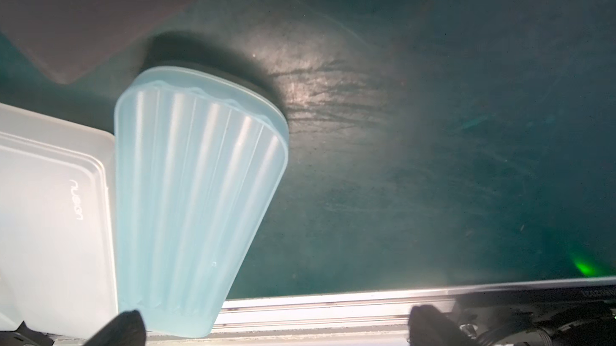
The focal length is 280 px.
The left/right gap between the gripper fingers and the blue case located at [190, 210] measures 42 millimetres left.
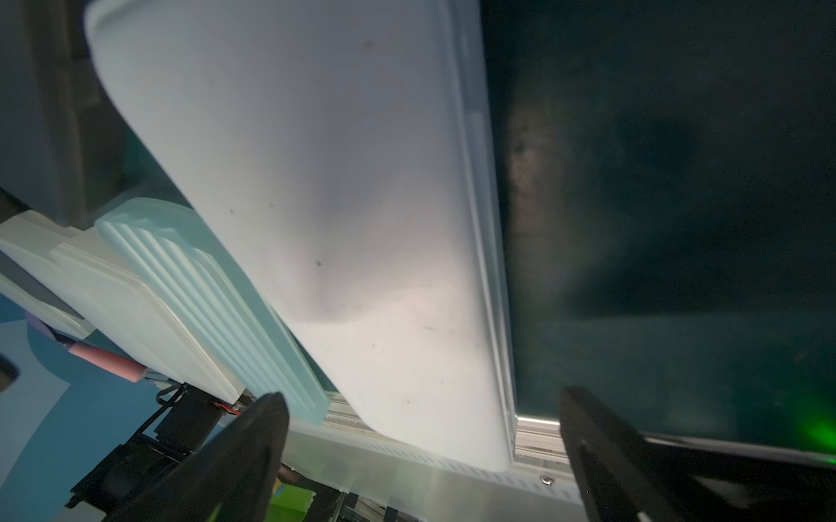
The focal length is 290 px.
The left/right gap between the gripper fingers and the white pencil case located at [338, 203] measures 20 millimetres left.
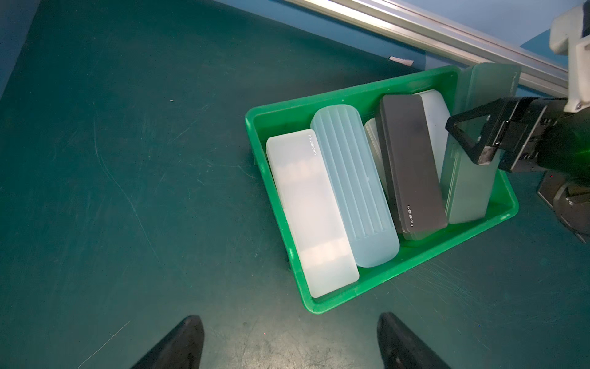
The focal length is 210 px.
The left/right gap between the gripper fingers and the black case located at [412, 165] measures 177 millimetres right.
